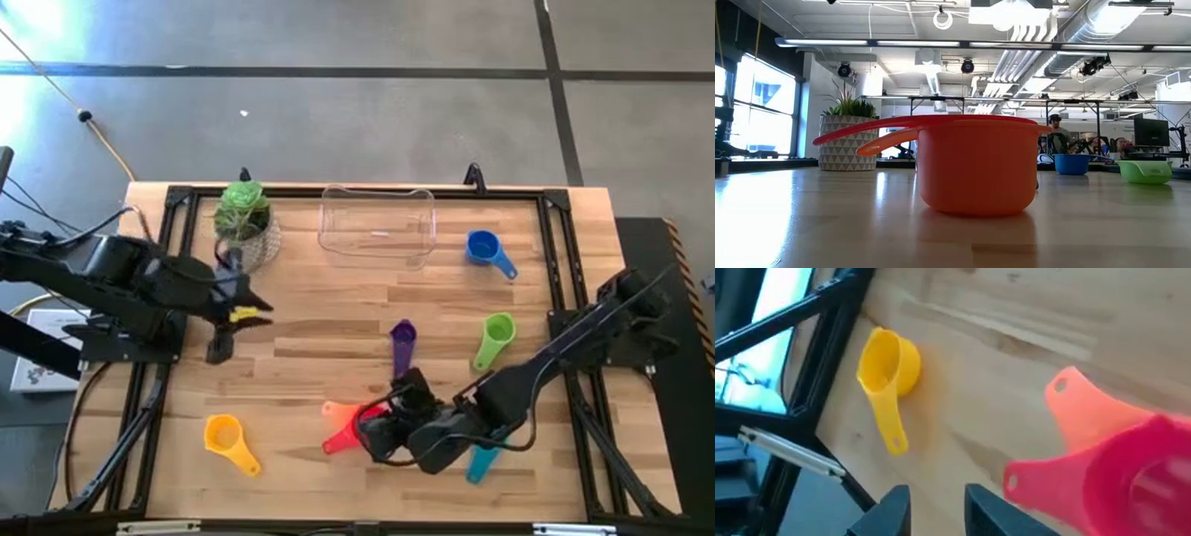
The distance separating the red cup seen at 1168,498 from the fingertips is 18.0 cm.
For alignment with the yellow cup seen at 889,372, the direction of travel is left.
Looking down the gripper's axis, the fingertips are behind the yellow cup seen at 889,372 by 33.2 cm.
